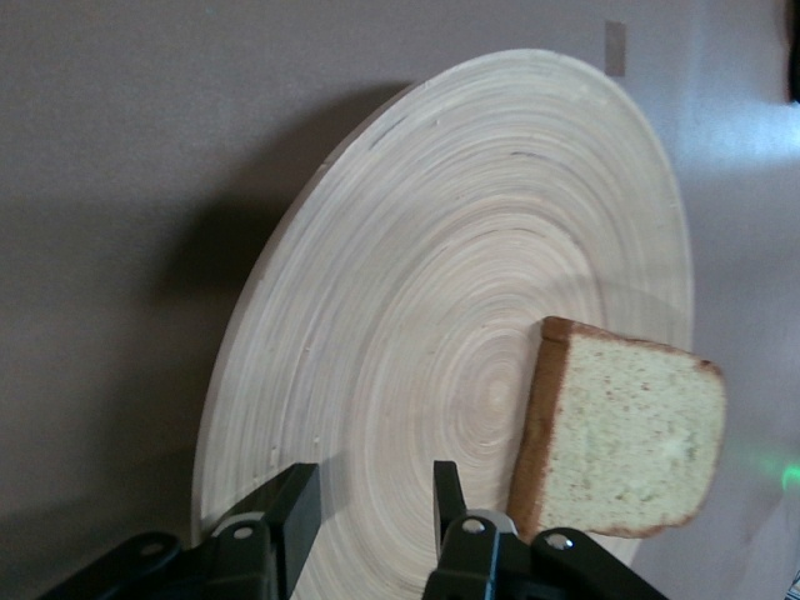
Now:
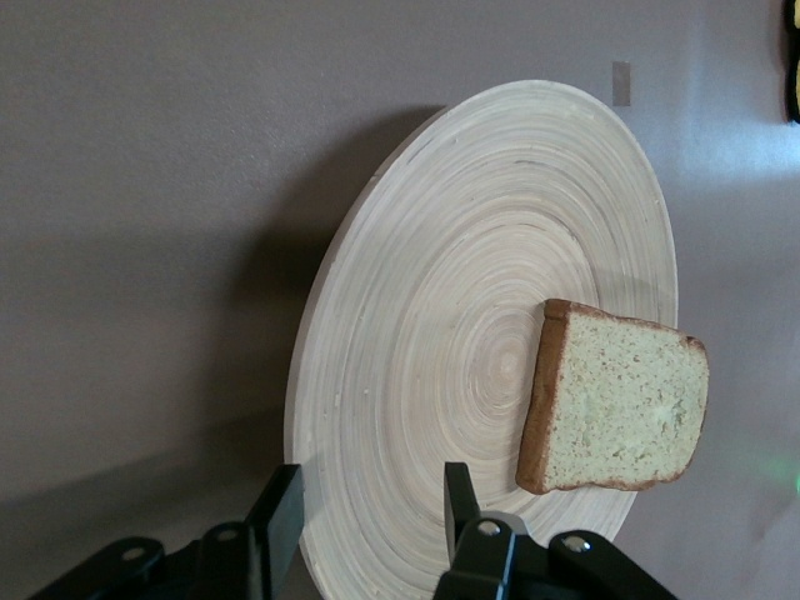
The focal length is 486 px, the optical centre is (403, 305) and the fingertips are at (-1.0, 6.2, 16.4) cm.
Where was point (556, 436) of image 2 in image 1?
[553, 479]
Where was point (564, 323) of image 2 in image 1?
[565, 346]
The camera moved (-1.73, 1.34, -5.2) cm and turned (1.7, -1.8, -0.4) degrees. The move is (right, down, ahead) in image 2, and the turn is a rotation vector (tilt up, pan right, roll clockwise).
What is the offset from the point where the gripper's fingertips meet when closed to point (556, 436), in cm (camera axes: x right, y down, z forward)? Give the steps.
In image 1: (553, 479)
Lens distortion: small
Without the rotation = (553, 479) rotated by (-1.7, 1.8, 0.4) degrees = (570, 498)
Disparity in y = 498 - 436 = 62 px
Pixels from centre = 498 - 305 = 193 px
Depth = (focal length * move down - pixels from centre * move ahead) / disparity = (486 * 1.34 - 193 * (-5.2)) / 62 = (651.24 - (-1003.6)) / 62 = 1654.84 / 62 = 26.7 cm
Right of the camera = (x - centre x) * depth / focal length = (556 - 403) * 26.7 / 486 = 8.4 cm
Down from the camera = (y - centre y) * depth / focal length = (436 - 305) * 26.7 / 486 = 7.2 cm
Offset = (right, down, depth) - fingertips = (8.4, 7.2, 26.7) - (-1.0, 6.2, 16.4) = (9.4, 1.0, 10.3) cm
If I closed now, would that point be between the fingertips? no
